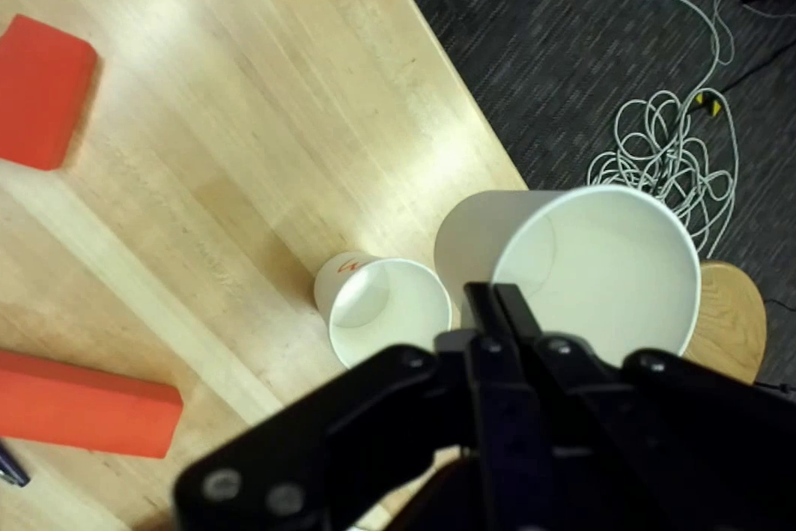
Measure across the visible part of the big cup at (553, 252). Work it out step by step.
Physical size: about 10.1 cm
Edge pixels: (450, 217), (699, 302)
Apparent size = sqrt((699 - 450)^2 + (302 - 217)^2) = 263 px
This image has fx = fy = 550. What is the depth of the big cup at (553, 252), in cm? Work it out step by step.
Distance from the camera = focal length * physical size / apparent size = 550 * 10.1 / 263 = 21.1 cm
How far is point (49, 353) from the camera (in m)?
0.35
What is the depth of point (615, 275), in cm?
22.2
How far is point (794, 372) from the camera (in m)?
2.28
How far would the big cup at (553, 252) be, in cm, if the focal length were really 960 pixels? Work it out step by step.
Distance from the camera = focal length * physical size / apparent size = 960 * 10.1 / 263 = 36.9 cm
